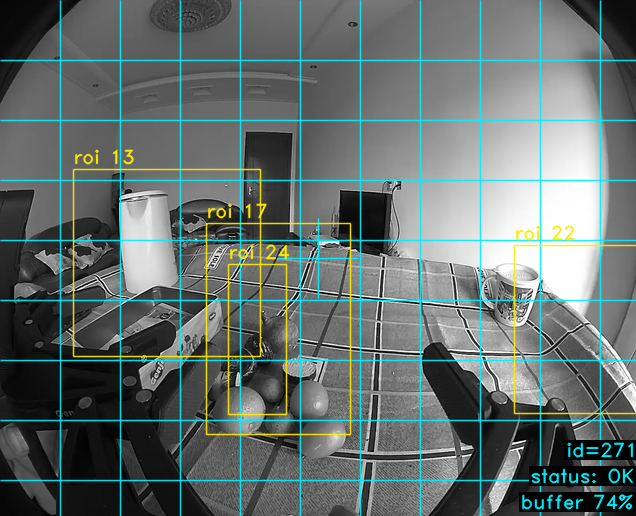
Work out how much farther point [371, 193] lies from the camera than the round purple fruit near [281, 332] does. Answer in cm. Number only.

150.5

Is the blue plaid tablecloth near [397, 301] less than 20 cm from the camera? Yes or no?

No

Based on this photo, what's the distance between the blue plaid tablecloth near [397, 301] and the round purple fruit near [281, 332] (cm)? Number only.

25.1

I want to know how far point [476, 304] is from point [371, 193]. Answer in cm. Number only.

152.6

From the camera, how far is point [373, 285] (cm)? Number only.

47.8

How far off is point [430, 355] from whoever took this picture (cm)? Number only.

9.8

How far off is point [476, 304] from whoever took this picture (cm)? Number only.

42.3

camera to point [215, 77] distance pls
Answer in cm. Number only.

253.1

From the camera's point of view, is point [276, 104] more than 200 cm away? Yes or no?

Yes

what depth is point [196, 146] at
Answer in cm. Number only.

352.3

